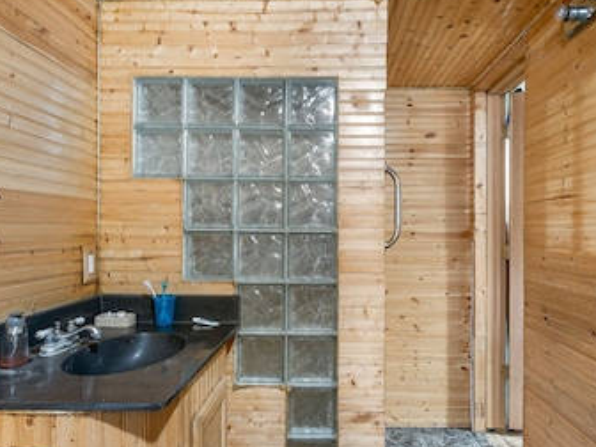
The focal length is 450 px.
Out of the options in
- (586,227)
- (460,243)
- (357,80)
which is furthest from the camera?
(460,243)

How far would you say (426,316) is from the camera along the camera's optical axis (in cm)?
337

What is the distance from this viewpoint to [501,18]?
225 centimetres

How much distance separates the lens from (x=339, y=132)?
82.3 inches

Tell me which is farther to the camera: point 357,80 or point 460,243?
point 460,243

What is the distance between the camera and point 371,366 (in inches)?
82.6

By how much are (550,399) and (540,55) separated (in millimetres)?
1619

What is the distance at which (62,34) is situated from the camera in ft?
6.24

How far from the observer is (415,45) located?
2621mm

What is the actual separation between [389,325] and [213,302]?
5.58 ft

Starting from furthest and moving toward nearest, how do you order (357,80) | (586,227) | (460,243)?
(460,243) > (357,80) > (586,227)

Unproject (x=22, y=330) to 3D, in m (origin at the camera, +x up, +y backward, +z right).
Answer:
(-0.34, -1.49, -0.87)

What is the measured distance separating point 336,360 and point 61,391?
47.2 inches

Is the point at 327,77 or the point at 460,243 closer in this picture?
the point at 327,77

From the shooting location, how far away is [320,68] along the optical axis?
2083 millimetres

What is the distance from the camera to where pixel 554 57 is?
1992mm

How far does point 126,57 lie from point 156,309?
1190 millimetres

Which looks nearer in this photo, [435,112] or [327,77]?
[327,77]

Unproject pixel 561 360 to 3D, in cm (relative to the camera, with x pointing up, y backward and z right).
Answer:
(-59, -190, 113)

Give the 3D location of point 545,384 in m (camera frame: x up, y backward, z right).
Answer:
(-0.74, -2.05, 1.15)

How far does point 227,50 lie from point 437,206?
1987 millimetres

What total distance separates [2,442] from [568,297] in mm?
2004

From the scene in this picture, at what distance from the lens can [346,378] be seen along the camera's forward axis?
2.10 metres
